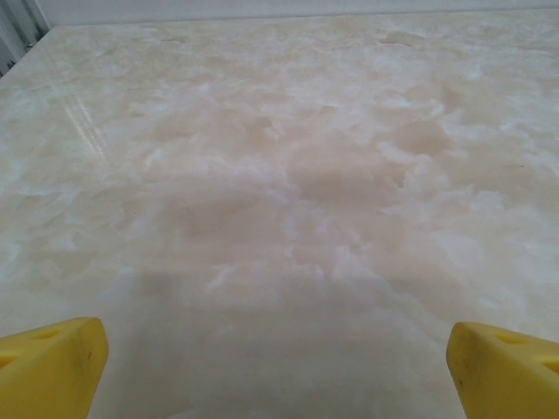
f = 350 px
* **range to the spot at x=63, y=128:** 26 centimeters
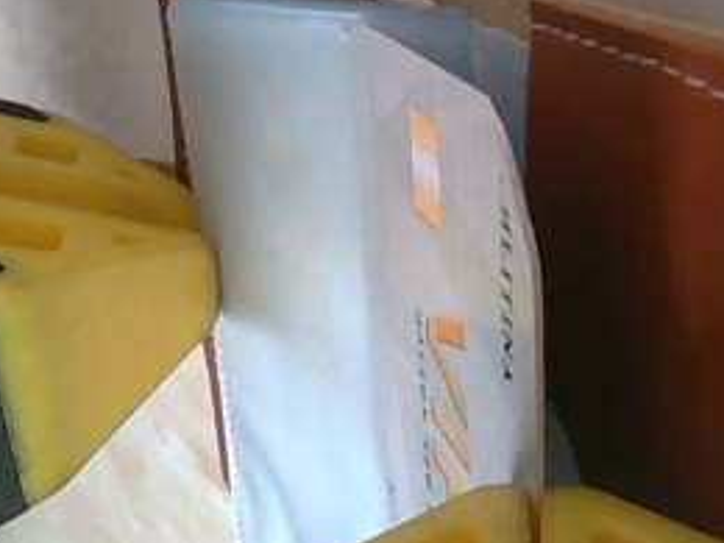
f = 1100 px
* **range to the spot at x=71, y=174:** 18 centimeters
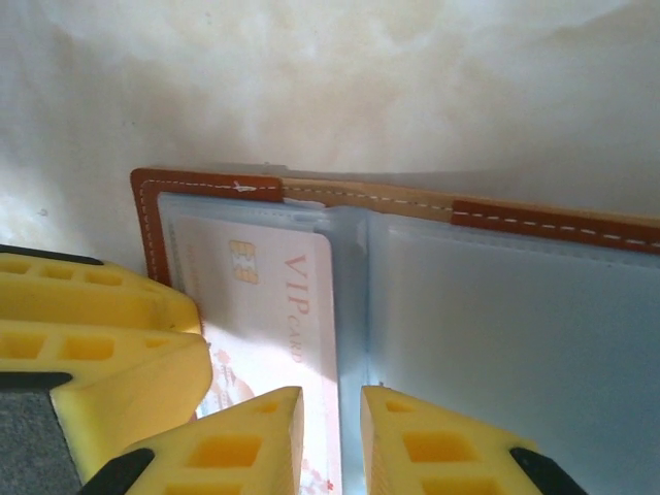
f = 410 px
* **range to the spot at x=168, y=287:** 13 centimeters
